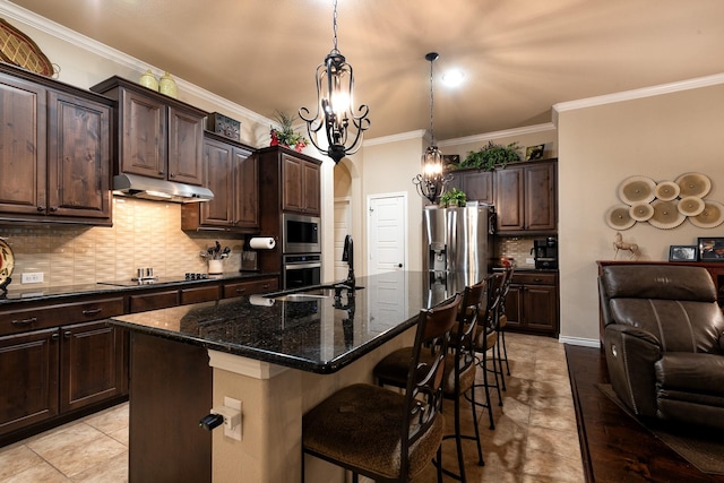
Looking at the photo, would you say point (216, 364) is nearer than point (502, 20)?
Yes

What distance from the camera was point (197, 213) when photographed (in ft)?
11.5

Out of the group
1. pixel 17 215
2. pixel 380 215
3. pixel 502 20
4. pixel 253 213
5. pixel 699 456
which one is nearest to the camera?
pixel 699 456

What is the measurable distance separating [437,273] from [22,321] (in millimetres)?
3216

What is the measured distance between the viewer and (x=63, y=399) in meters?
2.29

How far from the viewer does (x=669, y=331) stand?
2469mm

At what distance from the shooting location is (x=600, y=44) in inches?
121

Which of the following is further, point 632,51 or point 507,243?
point 507,243

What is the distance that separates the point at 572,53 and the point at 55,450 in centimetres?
512

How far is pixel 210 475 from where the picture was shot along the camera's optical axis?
1185 millimetres

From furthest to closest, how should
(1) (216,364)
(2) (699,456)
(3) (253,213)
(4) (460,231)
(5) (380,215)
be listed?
(5) (380,215) > (4) (460,231) > (3) (253,213) > (2) (699,456) > (1) (216,364)

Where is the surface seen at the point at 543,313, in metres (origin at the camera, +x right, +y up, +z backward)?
(2.48, -0.99, -4.58)

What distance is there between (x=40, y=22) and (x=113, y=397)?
2.96 metres

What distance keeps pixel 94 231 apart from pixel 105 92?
3.89 ft

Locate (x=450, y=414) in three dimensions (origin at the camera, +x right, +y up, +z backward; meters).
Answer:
(0.65, -1.27, -2.46)

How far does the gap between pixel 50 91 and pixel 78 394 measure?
218 cm

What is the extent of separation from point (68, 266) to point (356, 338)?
2927 millimetres

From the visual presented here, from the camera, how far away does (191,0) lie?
2.45 metres

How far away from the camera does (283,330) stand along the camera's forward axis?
119 cm

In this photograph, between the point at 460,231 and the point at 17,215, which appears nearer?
the point at 17,215

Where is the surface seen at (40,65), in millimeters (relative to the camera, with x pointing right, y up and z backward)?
(-2471, 1355, -2568)

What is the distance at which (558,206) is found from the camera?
4.54m

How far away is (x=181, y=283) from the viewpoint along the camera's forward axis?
9.73 ft
